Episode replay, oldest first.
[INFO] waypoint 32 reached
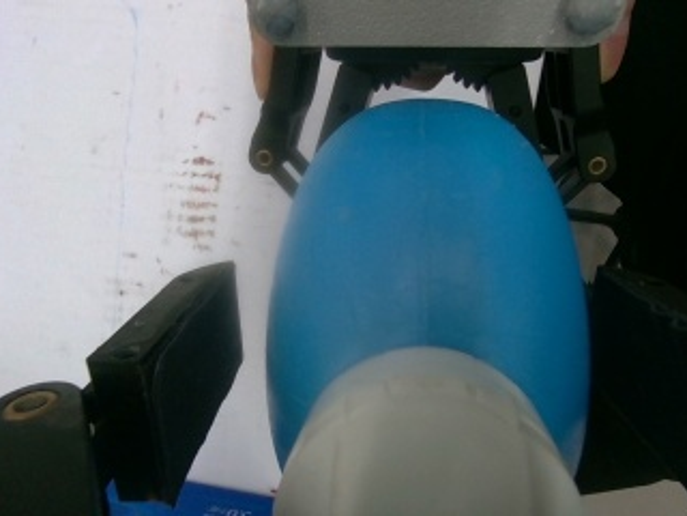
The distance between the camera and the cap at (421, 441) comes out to 2.2 inches.
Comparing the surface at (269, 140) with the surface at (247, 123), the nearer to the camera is the surface at (269, 140).
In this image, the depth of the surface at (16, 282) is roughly 15.5 inches.
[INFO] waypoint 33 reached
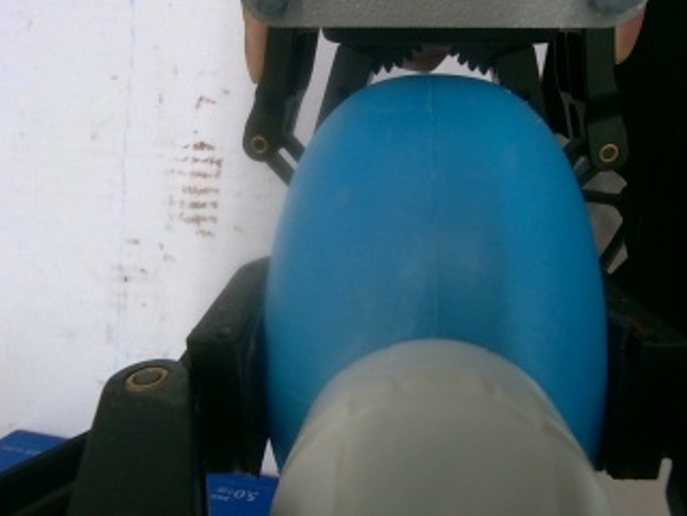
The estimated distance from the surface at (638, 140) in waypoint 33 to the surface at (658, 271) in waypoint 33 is 4.8 inches.
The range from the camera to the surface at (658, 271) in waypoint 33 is 16.3 inches.
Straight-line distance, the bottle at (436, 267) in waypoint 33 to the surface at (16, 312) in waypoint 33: 17.4 inches.
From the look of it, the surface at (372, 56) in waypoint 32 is 5.8 inches from the camera.
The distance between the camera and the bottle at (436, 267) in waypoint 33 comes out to 2.7 inches.
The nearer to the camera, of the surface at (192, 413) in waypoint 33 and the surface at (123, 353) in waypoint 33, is the surface at (192, 413) in waypoint 33.
